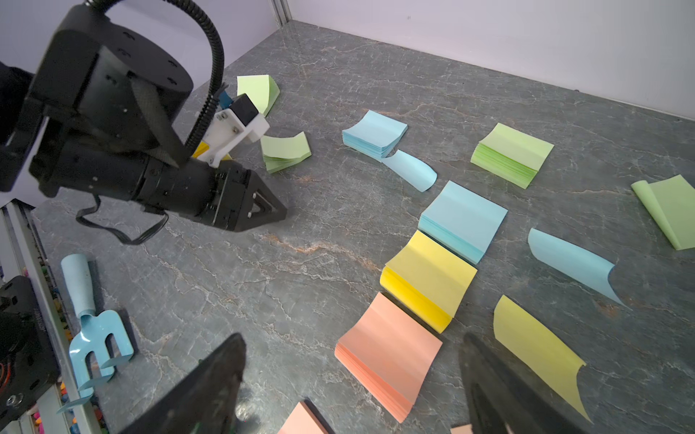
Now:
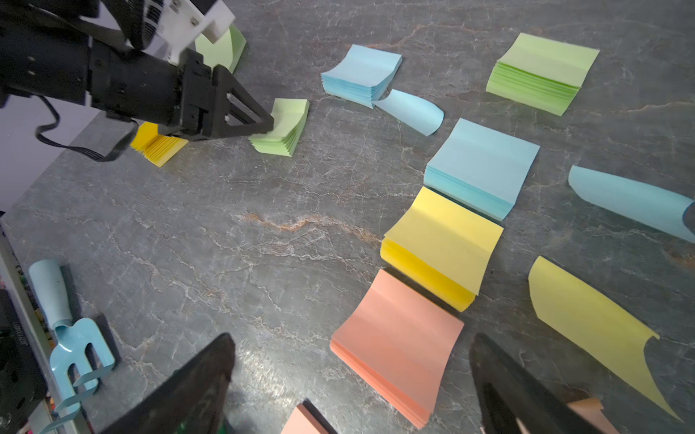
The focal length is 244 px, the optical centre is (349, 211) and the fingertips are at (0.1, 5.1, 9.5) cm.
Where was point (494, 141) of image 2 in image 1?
[474, 202]
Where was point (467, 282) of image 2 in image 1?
[447, 309]
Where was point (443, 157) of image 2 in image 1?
[434, 209]
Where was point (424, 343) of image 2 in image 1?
[411, 356]
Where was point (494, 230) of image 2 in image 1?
[470, 270]
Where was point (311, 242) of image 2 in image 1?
[322, 264]
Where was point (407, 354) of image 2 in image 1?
[396, 363]
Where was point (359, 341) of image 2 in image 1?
[359, 347]
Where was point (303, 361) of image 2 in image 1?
[307, 365]
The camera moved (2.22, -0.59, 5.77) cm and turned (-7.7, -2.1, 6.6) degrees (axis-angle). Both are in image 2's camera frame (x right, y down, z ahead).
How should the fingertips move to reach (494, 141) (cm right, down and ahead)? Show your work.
Match in image 1: (474, 202)
Lens distortion: small, but non-square pixels can throw off triangulation
Depth: about 23.6 cm
Right of the camera: about 14.1 cm
Down from the camera: about -6.3 cm
From the fingertips = (right, down, depth) - fingertips = (14.1, -6.3, 23.6) - (0.1, 5.1, 9.5) = (14.0, -11.4, 14.1) cm
Between the fingers? no
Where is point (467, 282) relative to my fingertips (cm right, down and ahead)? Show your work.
Match in image 1: (447, 309)
Lens distortion: small, but non-square pixels can throw off triangulation
Depth: about 17.7 cm
Right of the camera: about 8.6 cm
Down from the camera: about 4.8 cm
From the fingertips = (right, down, depth) - fingertips = (8.6, 4.8, 17.7) - (0.1, 5.1, 9.5) = (8.5, -0.3, 8.2) cm
Between the fingers? no
